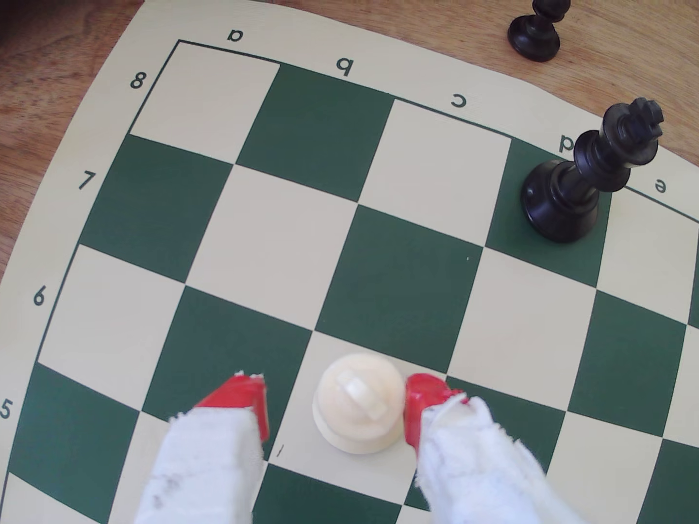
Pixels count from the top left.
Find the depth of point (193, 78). 17.3 cm
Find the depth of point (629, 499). 14.7 cm
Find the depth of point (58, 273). 15.6 cm
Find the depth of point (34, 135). 16.7 cm
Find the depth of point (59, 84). 17.2 cm
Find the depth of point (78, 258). 15.8 cm
